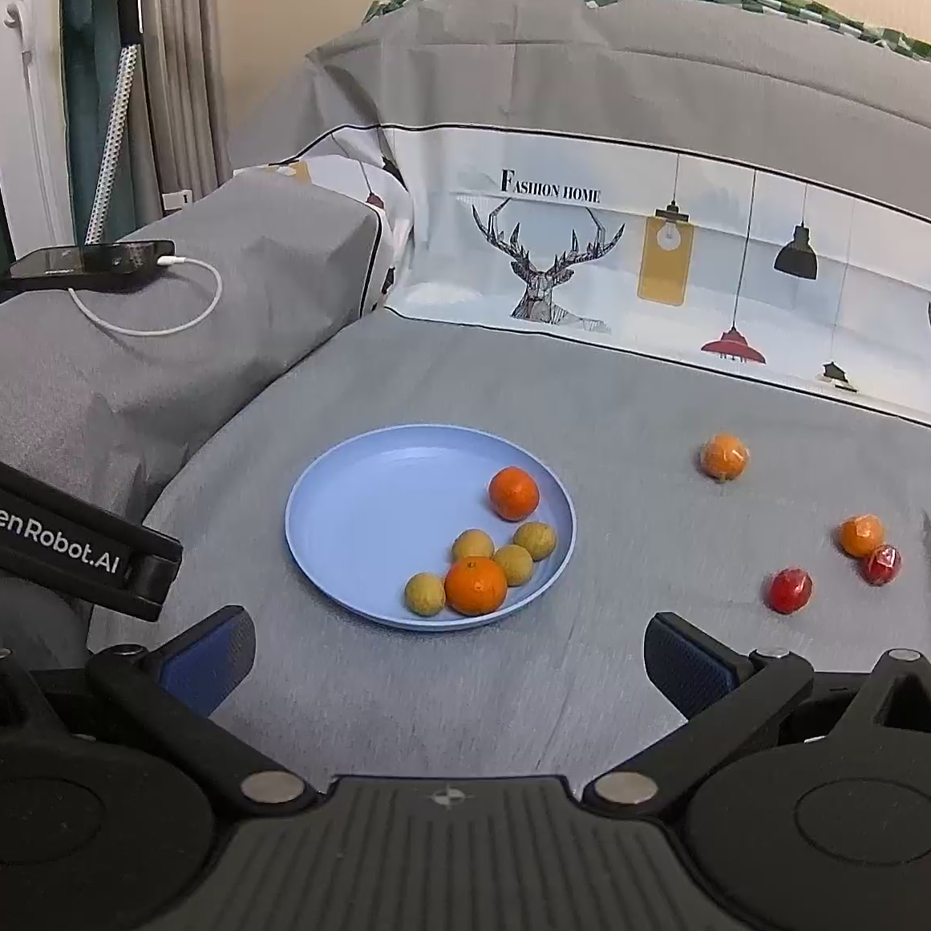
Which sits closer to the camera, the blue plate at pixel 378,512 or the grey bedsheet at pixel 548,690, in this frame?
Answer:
grey bedsheet
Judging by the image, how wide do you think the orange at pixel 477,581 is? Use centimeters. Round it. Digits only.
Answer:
4
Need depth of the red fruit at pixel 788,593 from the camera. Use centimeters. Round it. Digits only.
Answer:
36
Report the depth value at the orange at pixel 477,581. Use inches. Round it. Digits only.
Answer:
14
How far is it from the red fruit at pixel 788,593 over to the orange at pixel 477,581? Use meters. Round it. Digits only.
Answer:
0.22
